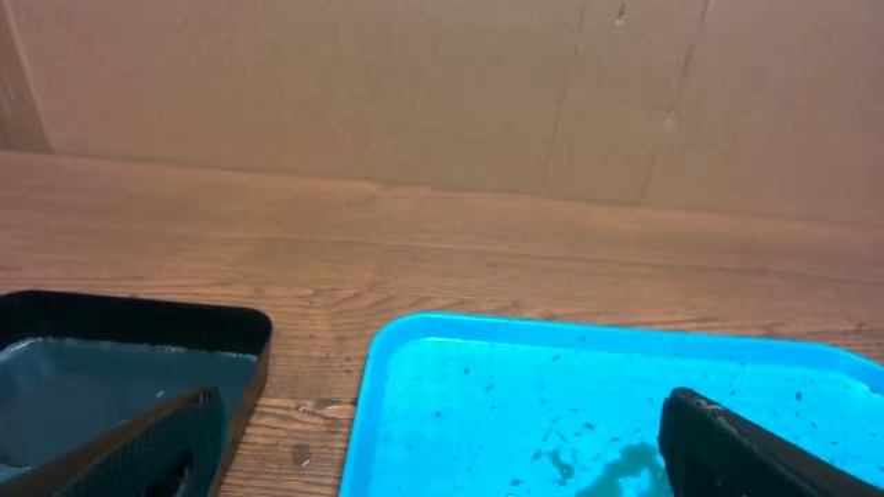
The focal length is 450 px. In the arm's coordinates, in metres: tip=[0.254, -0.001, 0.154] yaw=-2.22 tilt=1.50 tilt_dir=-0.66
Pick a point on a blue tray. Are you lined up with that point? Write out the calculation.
Blue tray: pixel (511, 405)
Spot straight below the gripper: below the picture
Gap right in the picture: about 0.066 m
Gap up in the picture: about 0.143 m
Picture right, in the arm's axes = (cos(yaw), sin(yaw)) = (cos(-2.22), sin(-2.22)) = (-0.605, -0.797)
Picture up, in the arm's axes = (-sin(yaw), cos(yaw)) = (0.797, -0.605)
Move = gap right * picture right + gap up * picture up = 0.066 * (-0.605, -0.797) + 0.143 * (0.797, -0.605) = (0.074, -0.139) m
New position = tip + move = (0.254, -0.001) + (0.074, -0.139) = (0.328, -0.140) m
Length of the move = sqrt(0.074^2 + (-0.139)^2) = 0.157 m
Lined up (within 0.02 m)? 0.157 >= 0.02, so no
